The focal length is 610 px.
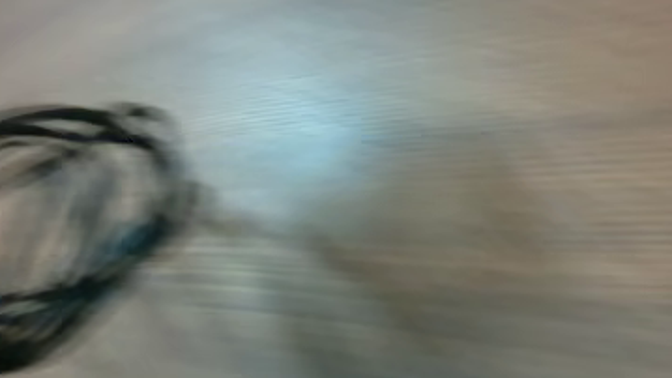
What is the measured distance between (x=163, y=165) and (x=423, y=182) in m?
0.152

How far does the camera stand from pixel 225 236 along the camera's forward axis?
11.25 inches

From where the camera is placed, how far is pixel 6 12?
0.421 meters

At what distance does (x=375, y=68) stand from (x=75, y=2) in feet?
0.730

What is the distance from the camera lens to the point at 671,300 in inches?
6.79

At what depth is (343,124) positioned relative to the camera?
0.811 ft

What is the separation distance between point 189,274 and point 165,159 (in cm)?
6.0

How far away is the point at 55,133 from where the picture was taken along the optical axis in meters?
0.379

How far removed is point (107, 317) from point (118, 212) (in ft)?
0.198

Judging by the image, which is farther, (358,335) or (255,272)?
(255,272)

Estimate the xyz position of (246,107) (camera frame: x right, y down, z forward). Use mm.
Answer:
(-41, -37, 281)

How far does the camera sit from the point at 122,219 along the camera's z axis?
335mm

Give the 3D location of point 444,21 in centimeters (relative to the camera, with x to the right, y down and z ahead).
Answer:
(3.9, -6.0, 22.2)

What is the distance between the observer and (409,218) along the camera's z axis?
22.7cm

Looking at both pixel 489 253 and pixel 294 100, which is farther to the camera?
pixel 294 100

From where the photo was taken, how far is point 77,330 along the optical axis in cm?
36.0

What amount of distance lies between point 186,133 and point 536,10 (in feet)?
0.580

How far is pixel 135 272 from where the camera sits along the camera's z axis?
1.073 feet

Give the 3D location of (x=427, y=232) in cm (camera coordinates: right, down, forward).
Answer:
(3.4, 1.6, 22.2)

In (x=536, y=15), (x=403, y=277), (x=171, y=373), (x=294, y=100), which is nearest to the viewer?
(x=536, y=15)

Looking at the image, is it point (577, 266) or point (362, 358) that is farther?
point (362, 358)

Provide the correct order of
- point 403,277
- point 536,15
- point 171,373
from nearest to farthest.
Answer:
1. point 536,15
2. point 403,277
3. point 171,373

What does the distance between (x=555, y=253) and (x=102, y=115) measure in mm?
263
